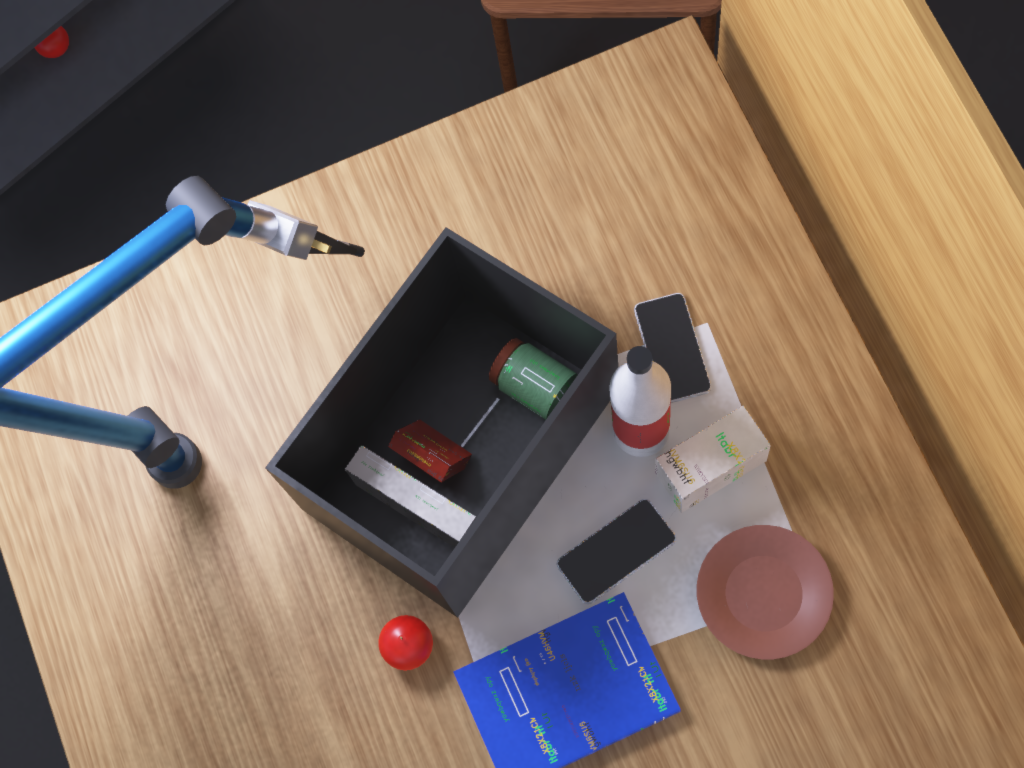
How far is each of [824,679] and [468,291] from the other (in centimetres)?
69.9

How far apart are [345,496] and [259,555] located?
139 mm

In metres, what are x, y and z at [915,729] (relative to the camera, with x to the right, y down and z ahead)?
(0.506, 0.433, 2.034)

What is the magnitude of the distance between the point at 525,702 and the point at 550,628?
9.9 centimetres

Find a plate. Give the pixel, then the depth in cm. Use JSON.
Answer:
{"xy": [765, 592], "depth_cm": 209.8}

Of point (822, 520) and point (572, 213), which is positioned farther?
point (572, 213)

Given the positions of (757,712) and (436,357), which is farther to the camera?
(436,357)

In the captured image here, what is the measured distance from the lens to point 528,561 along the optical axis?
2.140 meters

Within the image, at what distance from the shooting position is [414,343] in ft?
7.147

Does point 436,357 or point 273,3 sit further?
point 273,3

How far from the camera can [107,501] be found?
87.18 inches

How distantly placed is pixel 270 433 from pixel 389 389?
0.178 metres

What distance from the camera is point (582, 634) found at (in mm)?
2084

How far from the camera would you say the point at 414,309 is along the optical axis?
6.895 ft

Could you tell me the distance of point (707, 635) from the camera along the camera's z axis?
2092 millimetres

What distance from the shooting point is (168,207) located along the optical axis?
6.112 ft

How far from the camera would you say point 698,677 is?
2.076 meters

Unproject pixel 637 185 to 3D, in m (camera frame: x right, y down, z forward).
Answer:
(0.177, -0.280, 2.292)

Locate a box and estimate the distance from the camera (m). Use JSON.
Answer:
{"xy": [409, 496], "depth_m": 2.088}
